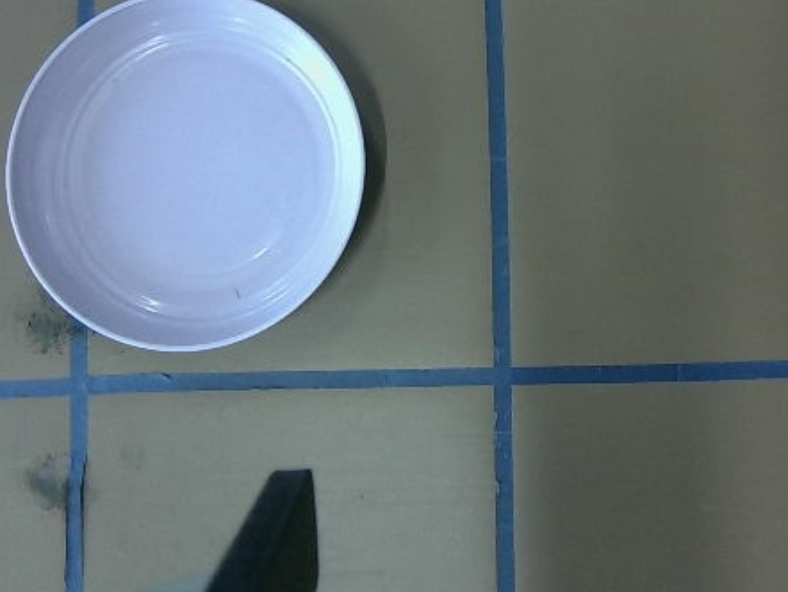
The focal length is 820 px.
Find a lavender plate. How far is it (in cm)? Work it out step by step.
Location: (186, 166)
Opposite edges: (6, 171), (364, 171)
Span in pixels = 364 - 6 = 358 px
Physical span: about 19.7 cm
Distance = focal length * physical span / span in pixels = 820 * 19.7 / 358 = 45.1 cm
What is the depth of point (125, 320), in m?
0.449
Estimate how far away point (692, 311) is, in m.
0.456
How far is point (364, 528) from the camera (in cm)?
45.2
